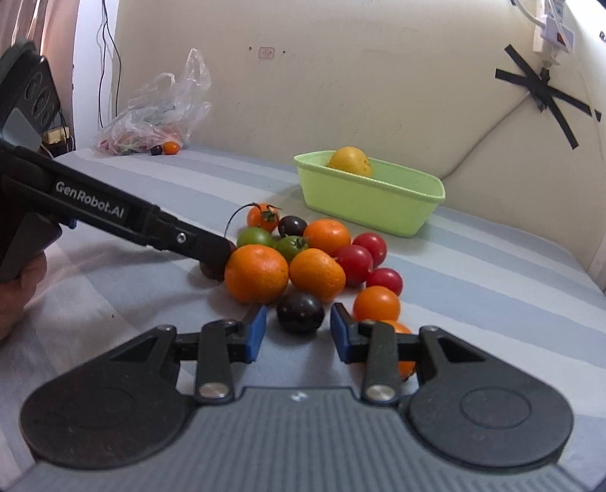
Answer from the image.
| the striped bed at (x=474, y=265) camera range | 25 centimetres |
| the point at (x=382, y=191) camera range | 26 centimetres |
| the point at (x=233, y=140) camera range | 57 centimetres |
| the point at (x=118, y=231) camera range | 10 centimetres |
